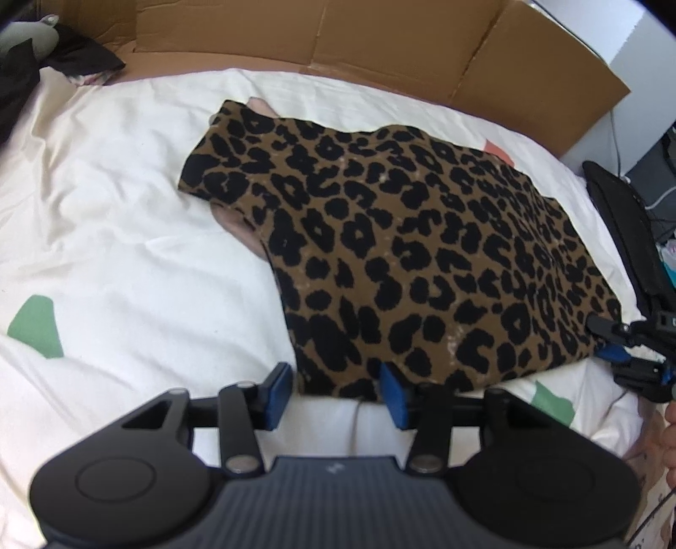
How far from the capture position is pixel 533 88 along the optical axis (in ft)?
1.137

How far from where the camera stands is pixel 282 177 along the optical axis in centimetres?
19.5

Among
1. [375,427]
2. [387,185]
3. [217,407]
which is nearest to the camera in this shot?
[217,407]

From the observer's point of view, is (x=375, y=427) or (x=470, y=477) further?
(x=375, y=427)

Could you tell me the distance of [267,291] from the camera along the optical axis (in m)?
0.164

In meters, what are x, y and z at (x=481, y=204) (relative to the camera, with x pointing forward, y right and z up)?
(0.213, 0.111, 0.066)

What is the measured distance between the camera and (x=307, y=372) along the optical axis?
0.144 m

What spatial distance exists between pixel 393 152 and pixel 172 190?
0.529ft

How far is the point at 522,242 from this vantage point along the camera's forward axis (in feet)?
0.691

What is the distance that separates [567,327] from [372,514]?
24.1 centimetres

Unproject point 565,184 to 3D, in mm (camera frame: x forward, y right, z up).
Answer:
(345, 336, 157)

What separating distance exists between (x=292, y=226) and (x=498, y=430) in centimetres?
14.3

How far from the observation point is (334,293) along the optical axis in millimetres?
164

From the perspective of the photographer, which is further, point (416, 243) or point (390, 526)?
point (416, 243)

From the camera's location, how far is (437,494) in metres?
0.047

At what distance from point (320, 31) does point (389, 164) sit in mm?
297

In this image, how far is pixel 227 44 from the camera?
1.071 feet

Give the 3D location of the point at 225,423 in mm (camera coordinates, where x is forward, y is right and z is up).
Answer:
(74, -30, -35)

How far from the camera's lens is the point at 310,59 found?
1.175ft

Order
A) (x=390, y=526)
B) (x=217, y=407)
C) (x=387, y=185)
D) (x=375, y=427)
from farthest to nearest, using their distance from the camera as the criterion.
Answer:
(x=387, y=185), (x=375, y=427), (x=217, y=407), (x=390, y=526)

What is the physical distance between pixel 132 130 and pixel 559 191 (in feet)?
1.603

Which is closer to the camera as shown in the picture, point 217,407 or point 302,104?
point 217,407
